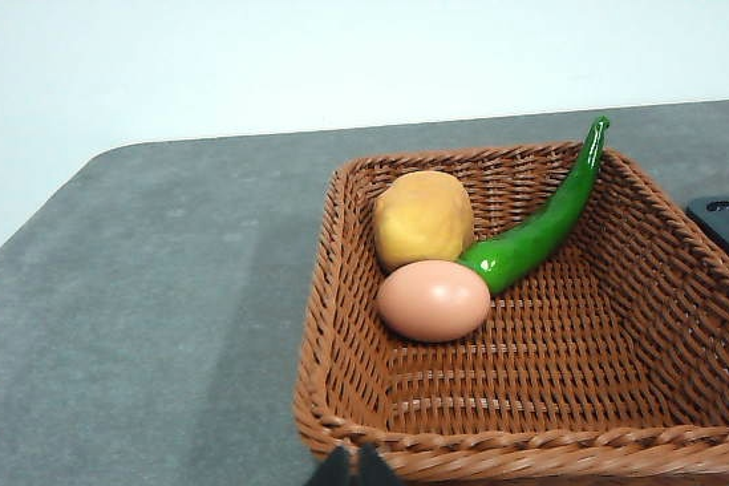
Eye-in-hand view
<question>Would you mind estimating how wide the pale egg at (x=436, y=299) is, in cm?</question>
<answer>5.9 cm</answer>
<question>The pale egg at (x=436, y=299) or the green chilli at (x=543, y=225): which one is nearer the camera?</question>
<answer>The pale egg</answer>
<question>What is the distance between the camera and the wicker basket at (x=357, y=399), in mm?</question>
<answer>261 mm</answer>
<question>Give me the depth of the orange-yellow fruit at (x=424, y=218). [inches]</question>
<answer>13.6 in</answer>
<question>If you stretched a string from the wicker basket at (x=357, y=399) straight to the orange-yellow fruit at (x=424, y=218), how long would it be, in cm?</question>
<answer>13.1 cm</answer>
